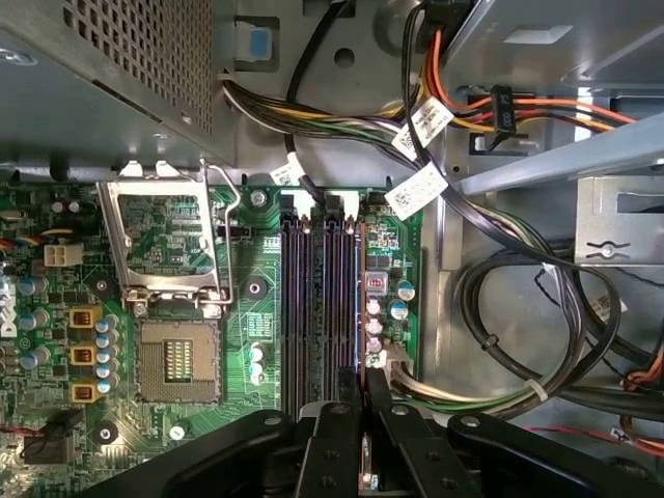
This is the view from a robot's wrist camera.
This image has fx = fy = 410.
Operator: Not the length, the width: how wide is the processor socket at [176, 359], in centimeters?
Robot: 4.0
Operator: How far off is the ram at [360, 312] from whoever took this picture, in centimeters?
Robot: 19.3
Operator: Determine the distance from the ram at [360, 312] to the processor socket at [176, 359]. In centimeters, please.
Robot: 9.4
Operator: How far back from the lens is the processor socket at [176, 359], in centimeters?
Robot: 20.2
